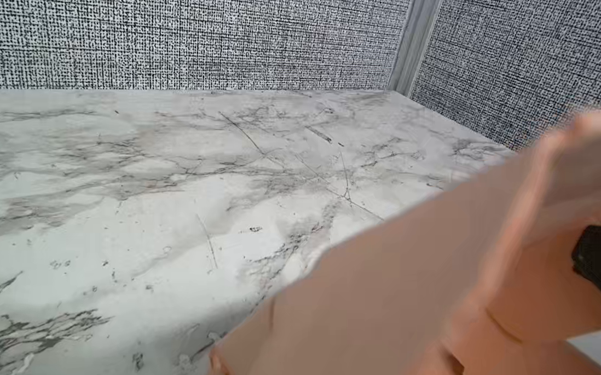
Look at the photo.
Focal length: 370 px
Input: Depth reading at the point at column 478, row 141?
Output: Roughly 0.510 m.
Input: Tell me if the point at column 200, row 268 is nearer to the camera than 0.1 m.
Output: No.
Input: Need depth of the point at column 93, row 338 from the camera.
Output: Roughly 0.165 m.
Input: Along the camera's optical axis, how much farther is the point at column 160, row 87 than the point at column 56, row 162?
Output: Roughly 0.221 m.
